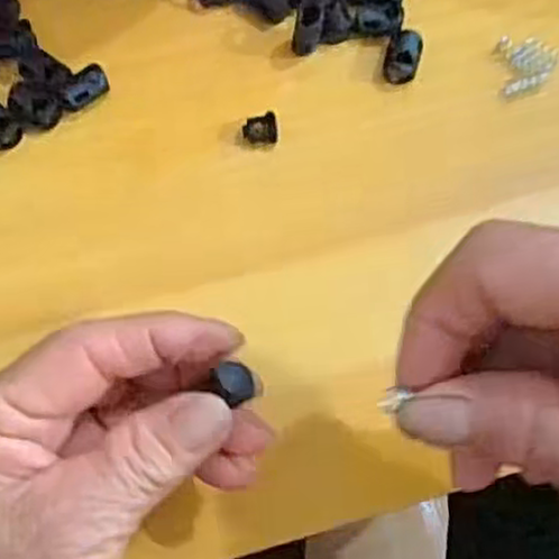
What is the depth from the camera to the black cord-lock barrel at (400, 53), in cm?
32.6
